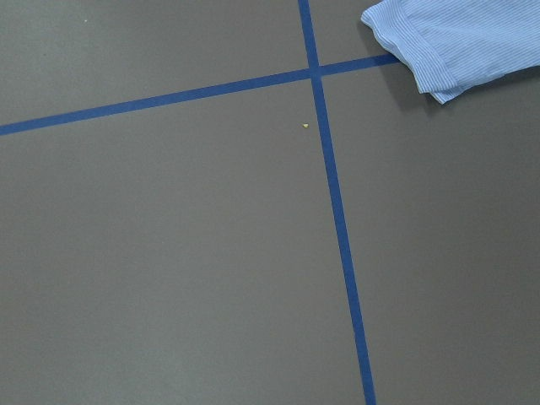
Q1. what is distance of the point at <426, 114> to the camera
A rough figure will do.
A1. 15 inches

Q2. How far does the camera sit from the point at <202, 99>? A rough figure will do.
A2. 15 inches

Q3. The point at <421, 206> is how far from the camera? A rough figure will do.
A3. 14 inches

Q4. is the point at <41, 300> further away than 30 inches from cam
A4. nope

